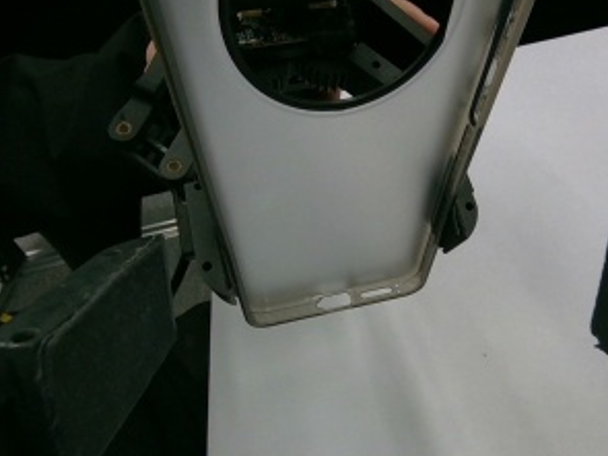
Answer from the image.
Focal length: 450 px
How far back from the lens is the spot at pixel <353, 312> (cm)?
About 27.4 cm
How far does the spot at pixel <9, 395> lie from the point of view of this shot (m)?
About 0.058 m
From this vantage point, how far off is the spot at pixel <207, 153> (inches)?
About 4.7 in
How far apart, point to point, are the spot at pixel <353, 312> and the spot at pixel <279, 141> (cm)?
About 17.5 cm
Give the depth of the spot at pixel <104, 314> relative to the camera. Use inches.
About 2.8 in
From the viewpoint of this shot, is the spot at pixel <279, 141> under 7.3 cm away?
No
